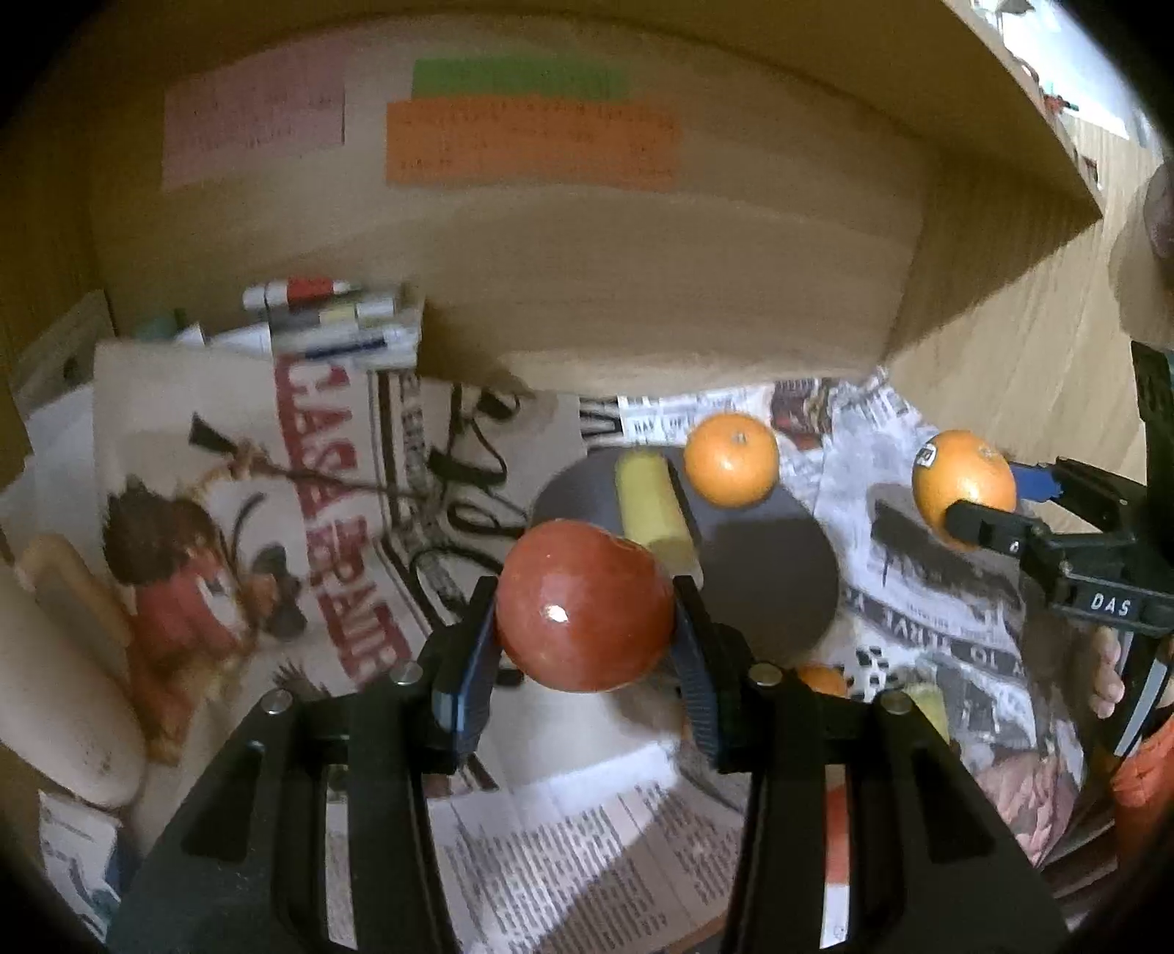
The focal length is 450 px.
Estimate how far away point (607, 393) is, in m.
0.388
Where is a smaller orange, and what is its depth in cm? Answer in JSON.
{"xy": [732, 459], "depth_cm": 27.6}
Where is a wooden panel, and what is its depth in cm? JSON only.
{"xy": [661, 279], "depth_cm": 33.5}
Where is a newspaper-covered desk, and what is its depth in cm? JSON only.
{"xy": [558, 837], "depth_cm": 14.3}
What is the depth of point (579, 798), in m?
0.160
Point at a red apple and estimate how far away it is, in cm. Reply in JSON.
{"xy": [585, 606], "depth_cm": 9.2}
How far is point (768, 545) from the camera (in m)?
0.279
